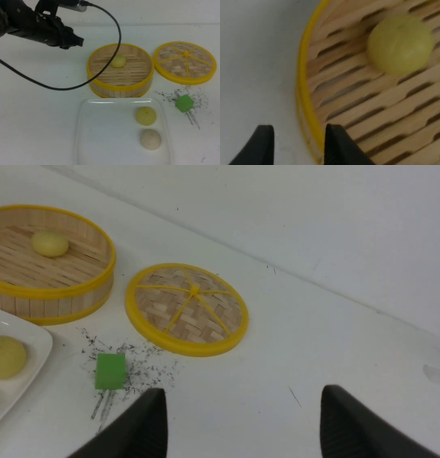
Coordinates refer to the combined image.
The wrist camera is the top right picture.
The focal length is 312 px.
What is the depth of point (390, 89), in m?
0.29
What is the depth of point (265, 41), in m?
0.35
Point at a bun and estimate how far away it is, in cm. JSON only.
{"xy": [400, 44], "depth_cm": 27.6}
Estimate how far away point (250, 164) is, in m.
0.08
